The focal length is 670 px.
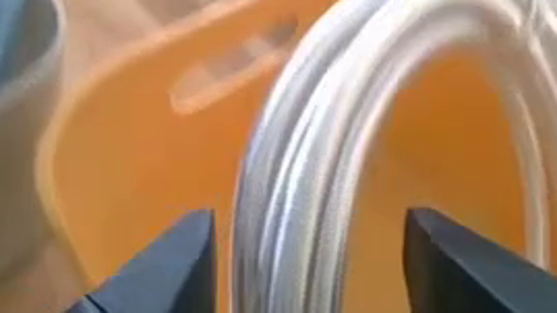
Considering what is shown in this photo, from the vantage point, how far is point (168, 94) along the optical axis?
177 mm

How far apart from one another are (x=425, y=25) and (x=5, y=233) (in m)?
0.136

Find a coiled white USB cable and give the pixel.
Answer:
(328, 156)

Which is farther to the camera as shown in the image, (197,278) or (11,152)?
(11,152)

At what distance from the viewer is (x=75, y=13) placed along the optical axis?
27.7 cm

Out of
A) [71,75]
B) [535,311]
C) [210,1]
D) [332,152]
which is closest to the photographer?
[535,311]

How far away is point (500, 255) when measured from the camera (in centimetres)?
9.0

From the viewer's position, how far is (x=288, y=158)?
103 millimetres

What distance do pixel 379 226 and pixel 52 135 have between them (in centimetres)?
12.3

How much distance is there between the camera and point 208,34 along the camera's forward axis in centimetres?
17.7

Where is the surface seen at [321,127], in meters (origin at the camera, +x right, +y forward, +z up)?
(0.006, 0.102, 0.004)

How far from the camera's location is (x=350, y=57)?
106mm

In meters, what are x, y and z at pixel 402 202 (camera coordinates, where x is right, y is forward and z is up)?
(0.044, 0.241, -0.016)

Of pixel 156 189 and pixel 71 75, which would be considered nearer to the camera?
pixel 156 189

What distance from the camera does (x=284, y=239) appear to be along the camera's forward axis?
99 millimetres

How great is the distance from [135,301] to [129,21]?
0.223 meters

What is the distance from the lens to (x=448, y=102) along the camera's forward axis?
0.747 feet

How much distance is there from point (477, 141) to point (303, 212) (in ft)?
0.464
